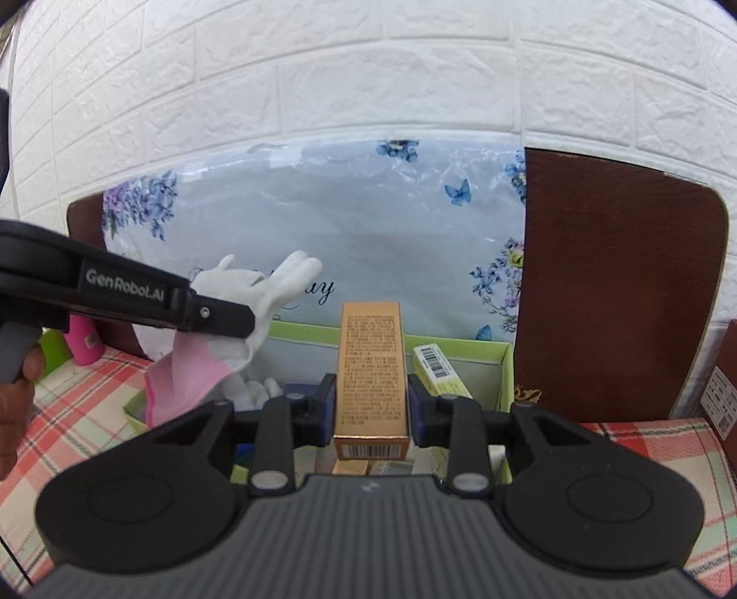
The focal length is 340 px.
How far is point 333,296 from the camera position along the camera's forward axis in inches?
11.75

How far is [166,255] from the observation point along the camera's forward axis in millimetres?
336

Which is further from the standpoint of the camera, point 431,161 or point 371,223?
point 371,223

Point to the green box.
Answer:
[504, 369]

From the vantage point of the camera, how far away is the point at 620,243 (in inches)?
8.36

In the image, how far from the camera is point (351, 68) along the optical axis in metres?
0.236

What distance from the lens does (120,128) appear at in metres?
0.315

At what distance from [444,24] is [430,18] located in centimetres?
1.2

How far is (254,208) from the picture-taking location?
28.4 cm

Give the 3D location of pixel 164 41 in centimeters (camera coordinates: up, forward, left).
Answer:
(29.2, 25.3, 23.2)

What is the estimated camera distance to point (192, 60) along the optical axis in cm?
25.9

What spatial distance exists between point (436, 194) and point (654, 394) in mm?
296

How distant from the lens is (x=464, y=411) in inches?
3.51

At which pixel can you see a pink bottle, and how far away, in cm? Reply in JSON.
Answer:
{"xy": [85, 342], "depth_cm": 41.9}

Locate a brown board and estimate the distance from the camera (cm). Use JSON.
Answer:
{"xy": [617, 285], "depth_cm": 22.5}

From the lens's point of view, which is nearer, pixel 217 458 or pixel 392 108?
pixel 217 458

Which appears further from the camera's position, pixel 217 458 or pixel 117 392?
pixel 117 392

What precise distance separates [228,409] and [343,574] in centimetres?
5.9

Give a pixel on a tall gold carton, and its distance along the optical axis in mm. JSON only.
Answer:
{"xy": [371, 369], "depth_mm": 138}

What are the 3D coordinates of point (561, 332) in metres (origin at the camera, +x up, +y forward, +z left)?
(-0.029, 0.255, -0.162)

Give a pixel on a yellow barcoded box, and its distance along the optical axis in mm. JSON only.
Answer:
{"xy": [437, 371], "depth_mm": 244}

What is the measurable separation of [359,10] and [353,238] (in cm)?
20.1
